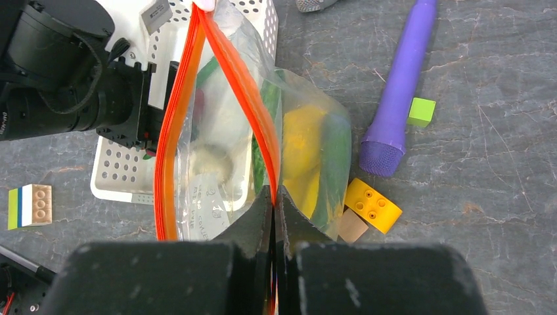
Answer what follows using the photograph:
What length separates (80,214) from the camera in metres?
0.448

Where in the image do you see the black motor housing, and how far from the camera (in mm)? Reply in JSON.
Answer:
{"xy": [52, 105], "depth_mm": 203}

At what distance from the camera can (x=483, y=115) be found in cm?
32.5

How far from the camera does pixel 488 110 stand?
32.5 cm

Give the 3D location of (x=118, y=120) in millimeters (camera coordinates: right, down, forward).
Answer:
(-152, -37, 270)

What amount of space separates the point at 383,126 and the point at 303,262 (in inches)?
12.08

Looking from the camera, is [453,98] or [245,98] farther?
[453,98]

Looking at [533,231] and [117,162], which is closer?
[533,231]

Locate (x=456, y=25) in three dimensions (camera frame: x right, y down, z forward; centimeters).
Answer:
(22.4, -16.6, 35.1)

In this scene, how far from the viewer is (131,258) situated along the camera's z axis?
3.3cm

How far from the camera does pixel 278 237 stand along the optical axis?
0.281ft

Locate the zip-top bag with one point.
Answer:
(217, 164)

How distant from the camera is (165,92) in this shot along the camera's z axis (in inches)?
11.41

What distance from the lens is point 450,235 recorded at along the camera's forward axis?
0.312 m

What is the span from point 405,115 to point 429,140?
4.9cm

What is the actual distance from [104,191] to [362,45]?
378 mm

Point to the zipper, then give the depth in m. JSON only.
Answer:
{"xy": [242, 84], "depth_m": 0.121}

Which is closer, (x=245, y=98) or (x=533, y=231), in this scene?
(x=245, y=98)

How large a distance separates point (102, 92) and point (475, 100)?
392 mm

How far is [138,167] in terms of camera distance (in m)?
0.415

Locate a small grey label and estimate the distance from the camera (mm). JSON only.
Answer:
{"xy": [156, 12], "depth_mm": 270}
